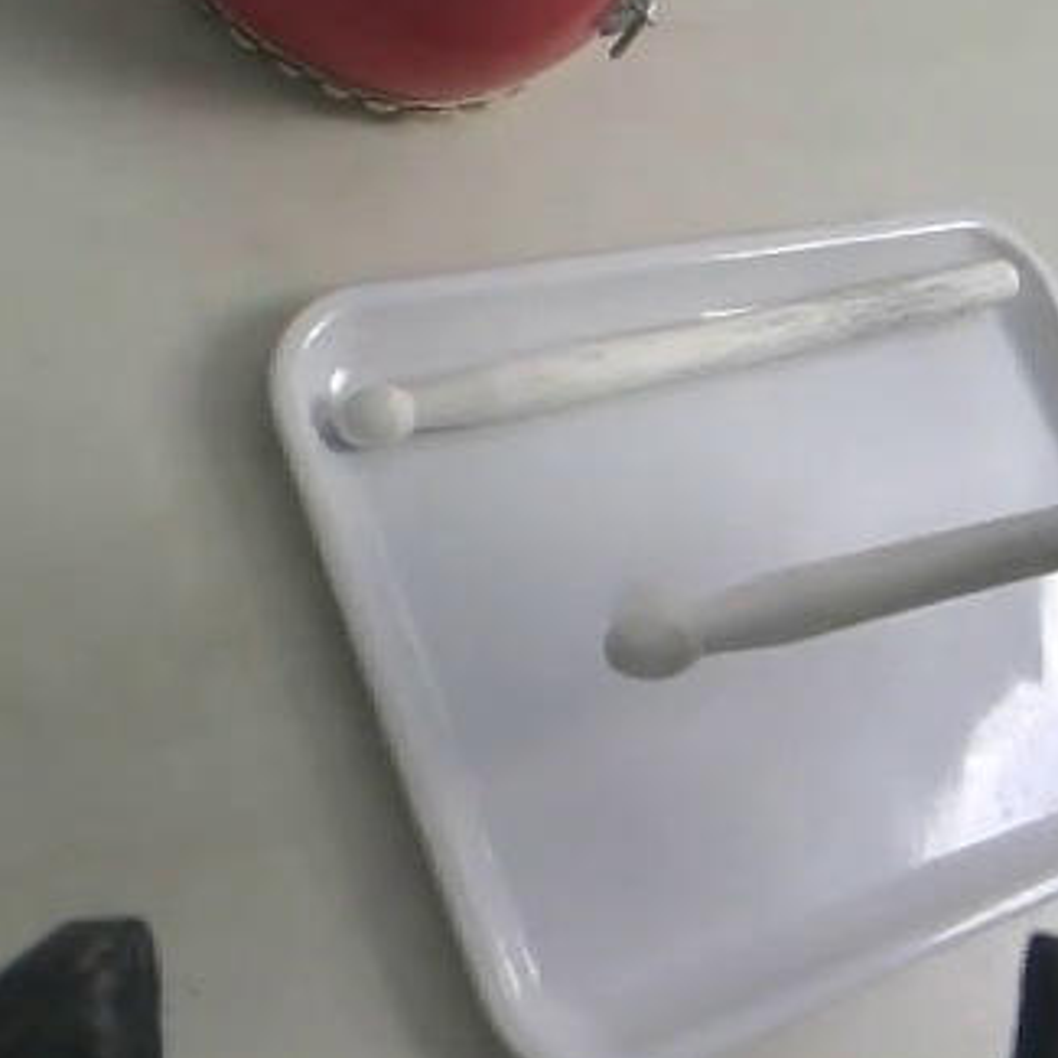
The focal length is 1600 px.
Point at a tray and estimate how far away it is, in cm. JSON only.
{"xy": [695, 857], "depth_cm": 38.3}
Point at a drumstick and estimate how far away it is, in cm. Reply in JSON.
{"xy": [590, 369], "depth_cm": 40.7}
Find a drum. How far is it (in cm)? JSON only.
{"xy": [405, 4], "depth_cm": 36.3}
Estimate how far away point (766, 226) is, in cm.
46.4
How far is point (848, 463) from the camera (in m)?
0.45
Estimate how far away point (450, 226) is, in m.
0.41
